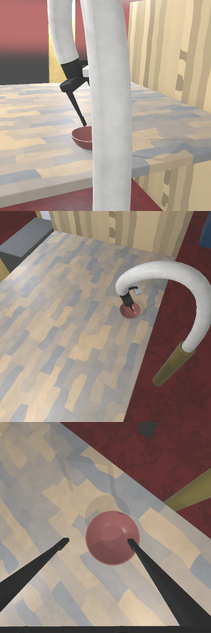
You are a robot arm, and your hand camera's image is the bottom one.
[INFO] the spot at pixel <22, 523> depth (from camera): 0.298m.
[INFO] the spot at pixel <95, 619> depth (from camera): 0.225m.
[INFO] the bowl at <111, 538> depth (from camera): 0.231m.
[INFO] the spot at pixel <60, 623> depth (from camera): 0.242m.
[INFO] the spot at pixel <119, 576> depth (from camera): 0.223m.
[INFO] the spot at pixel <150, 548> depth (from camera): 0.215m.
